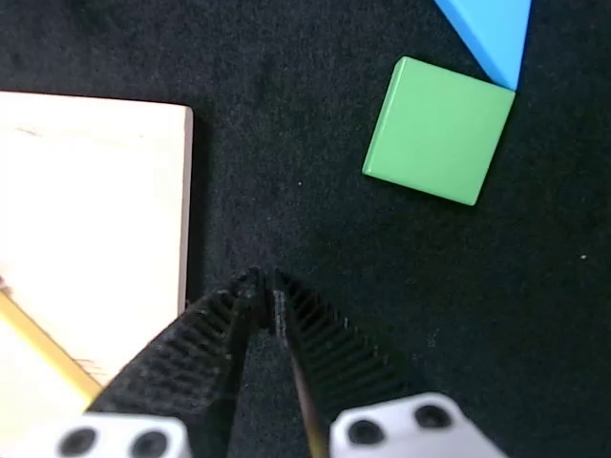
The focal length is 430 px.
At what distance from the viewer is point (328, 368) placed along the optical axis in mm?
91

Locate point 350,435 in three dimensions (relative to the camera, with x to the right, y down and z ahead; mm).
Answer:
(9, 36, 74)

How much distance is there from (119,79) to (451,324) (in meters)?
0.134

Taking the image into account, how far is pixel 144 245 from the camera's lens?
0.142 meters

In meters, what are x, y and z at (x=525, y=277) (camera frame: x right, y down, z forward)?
(0.075, 0.018, 0.145)

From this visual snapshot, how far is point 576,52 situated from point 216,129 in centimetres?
11.3

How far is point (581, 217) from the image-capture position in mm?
141

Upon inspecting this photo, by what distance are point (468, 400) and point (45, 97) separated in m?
0.172

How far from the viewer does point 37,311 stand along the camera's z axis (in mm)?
146

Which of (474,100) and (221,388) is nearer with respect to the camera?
(221,388)

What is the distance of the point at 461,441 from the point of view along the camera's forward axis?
7.2 cm

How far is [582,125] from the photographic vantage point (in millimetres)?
136

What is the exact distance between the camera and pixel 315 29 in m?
0.132

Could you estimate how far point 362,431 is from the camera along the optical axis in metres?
0.076

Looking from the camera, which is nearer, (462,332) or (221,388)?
(221,388)

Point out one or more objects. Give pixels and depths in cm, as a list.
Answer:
- green square (438,130): 12.8 cm
- light blue triangle (486,33): 12.4 cm

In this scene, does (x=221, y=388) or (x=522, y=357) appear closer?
(x=221, y=388)

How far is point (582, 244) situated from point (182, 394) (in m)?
0.132
